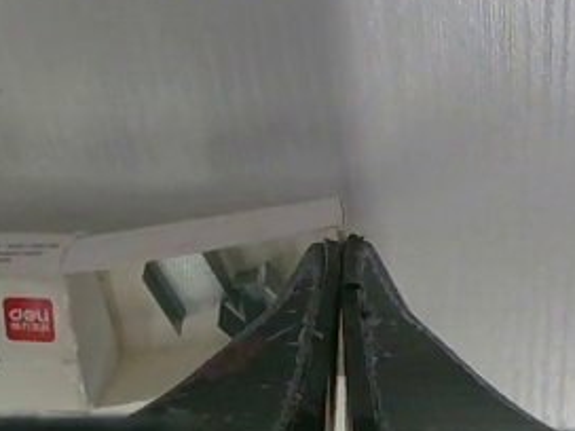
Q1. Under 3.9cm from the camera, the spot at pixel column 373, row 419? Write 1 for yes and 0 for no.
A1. 0

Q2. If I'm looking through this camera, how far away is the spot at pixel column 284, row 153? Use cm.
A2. roughly 15.2cm

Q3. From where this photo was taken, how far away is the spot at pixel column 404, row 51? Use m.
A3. roughly 0.142m

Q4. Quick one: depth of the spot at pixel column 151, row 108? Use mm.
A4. roughly 150mm

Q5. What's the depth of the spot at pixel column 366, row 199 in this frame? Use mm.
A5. roughly 155mm

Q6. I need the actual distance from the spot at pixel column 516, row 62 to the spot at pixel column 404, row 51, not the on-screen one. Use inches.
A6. roughly 0.8in

